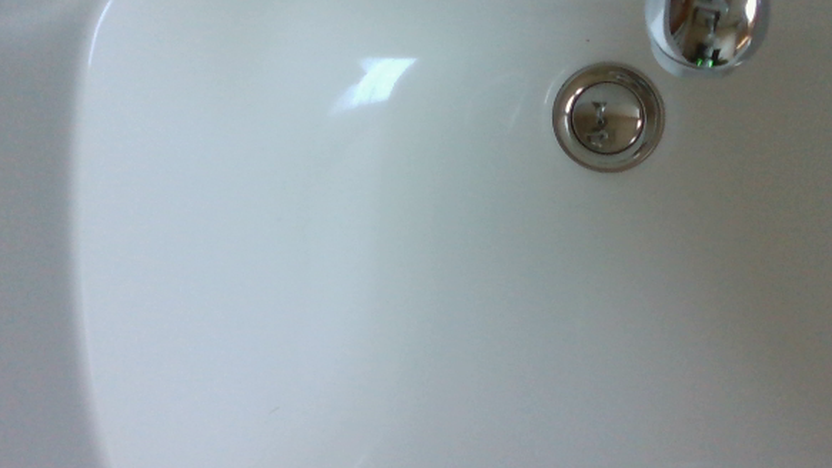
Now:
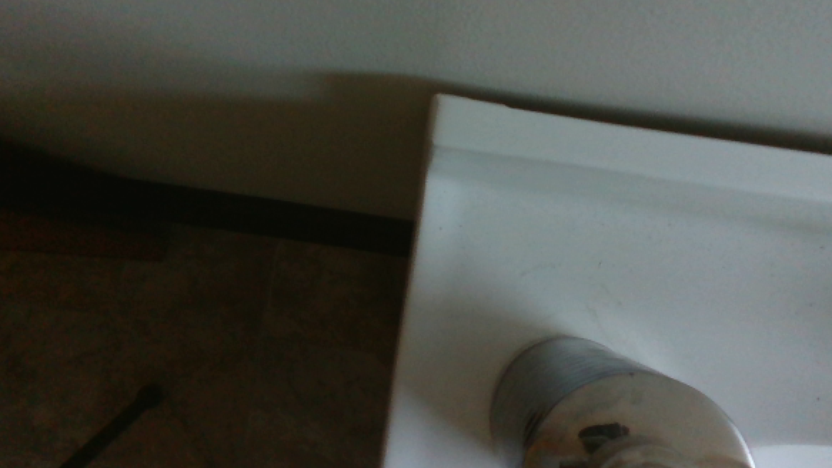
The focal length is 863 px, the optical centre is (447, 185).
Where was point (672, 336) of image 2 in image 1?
out of view
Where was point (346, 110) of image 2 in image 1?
out of view
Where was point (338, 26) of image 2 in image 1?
out of view
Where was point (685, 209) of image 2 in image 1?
out of view
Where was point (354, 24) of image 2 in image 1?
out of view
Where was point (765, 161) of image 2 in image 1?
out of view
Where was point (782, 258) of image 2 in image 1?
out of view
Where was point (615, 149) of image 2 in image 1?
out of view
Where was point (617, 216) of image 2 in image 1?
out of view
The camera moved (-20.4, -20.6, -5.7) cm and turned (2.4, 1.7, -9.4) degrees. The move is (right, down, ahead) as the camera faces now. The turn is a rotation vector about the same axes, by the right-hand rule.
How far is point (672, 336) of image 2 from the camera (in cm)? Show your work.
Same point in image 1: out of view, so can't triangulate
Estimated depth ≈ 39.0 cm
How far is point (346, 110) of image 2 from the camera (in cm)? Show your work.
Same point in image 1: out of view, so can't triangulate
Estimated depth ≈ 46.1 cm
